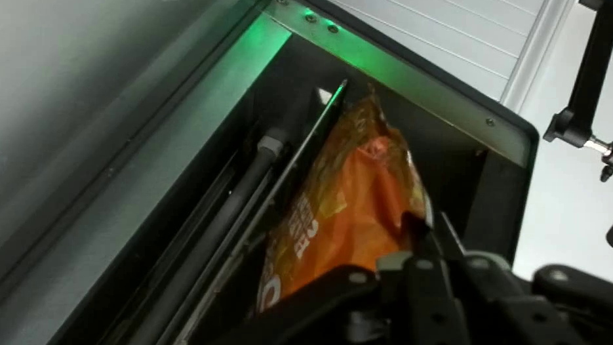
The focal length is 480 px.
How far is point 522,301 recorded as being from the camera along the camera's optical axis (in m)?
0.097

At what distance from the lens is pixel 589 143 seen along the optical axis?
49.0 cm

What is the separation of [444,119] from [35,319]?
0.715 feet

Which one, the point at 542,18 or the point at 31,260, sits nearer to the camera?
the point at 31,260

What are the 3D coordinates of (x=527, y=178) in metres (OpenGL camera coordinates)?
(0.127, -0.003, -0.268)

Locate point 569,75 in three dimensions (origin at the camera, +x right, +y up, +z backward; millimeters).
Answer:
(832, 307, -1473)

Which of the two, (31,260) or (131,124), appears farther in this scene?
(131,124)

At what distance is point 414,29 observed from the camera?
1.585 meters

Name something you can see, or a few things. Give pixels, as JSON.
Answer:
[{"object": "popcorn bag", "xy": [342, 209]}]

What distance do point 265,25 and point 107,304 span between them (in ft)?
0.552

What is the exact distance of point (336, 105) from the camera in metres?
0.278

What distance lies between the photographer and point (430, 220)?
0.150 meters

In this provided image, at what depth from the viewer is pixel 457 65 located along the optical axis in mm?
1530

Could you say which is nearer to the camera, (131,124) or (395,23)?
(131,124)

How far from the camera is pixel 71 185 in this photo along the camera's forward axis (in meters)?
0.179

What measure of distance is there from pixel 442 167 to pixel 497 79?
133.9cm

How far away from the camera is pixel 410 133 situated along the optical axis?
0.962 feet

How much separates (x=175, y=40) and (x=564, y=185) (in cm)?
145.6
